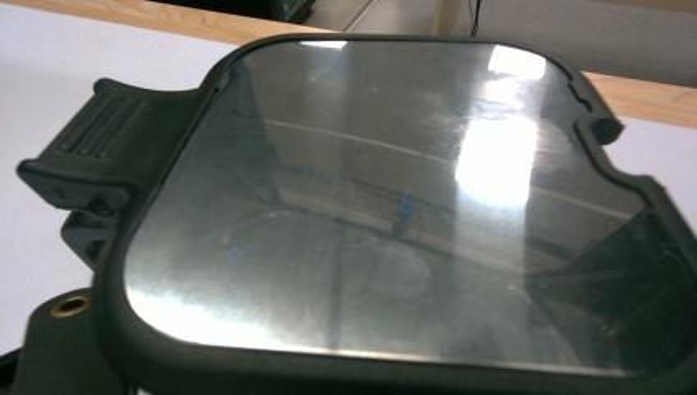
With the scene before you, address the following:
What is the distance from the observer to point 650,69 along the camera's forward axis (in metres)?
1.337

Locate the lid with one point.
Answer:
[395, 204]

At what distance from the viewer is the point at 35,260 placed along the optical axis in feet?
0.480

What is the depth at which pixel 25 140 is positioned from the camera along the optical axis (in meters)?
0.196

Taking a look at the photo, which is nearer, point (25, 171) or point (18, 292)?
point (25, 171)

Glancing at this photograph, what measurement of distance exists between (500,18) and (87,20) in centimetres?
176.0

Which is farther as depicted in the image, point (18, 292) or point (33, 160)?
point (18, 292)

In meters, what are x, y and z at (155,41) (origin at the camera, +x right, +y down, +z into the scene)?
(-0.143, -0.115, 0.264)

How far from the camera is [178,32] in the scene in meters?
0.306

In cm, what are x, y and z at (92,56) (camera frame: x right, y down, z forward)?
(-18.3, -10.1, 25.4)

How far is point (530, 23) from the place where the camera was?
5.260 feet

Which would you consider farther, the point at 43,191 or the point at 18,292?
the point at 18,292

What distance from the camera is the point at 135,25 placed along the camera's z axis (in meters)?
0.314

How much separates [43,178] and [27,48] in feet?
1.025

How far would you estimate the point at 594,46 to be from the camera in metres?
1.467

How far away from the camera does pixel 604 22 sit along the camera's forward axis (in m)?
1.583

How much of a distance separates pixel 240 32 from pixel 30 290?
24.3 cm

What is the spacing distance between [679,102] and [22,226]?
37.5 centimetres
